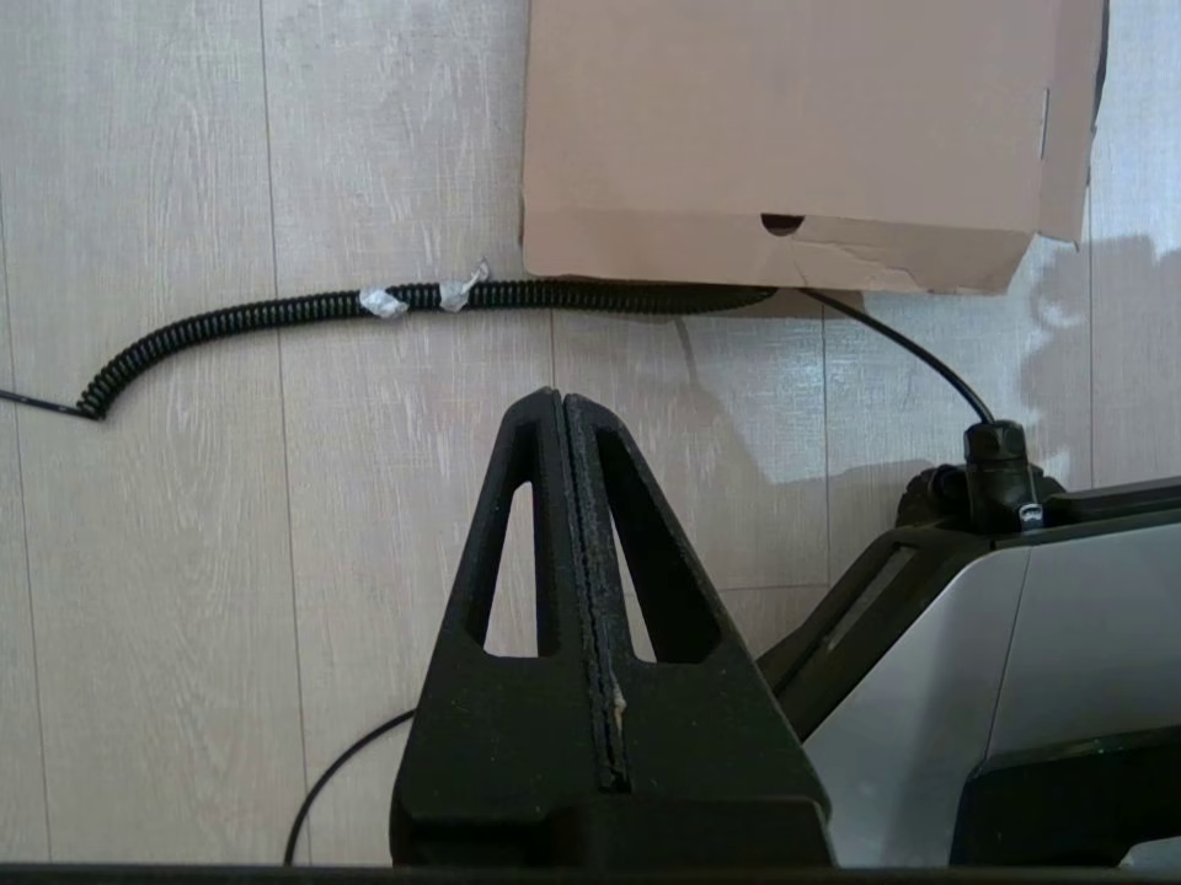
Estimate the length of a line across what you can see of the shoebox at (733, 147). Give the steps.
Actual size ~ 35.1 cm
Edge pixels: (524, 147), (1090, 147)
Apparent size = 1090 - 524 = 566 px
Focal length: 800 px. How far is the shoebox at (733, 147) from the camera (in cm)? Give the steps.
Depth = focal length * actual size / apparent size = 800 * 35.1 / 566 = 49.6 cm
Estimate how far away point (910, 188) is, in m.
0.469
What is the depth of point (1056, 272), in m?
0.599
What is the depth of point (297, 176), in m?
0.599
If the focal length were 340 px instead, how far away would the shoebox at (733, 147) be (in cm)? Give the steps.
Depth = focal length * actual size / apparent size = 340 * 35.1 / 566 = 21.1 cm
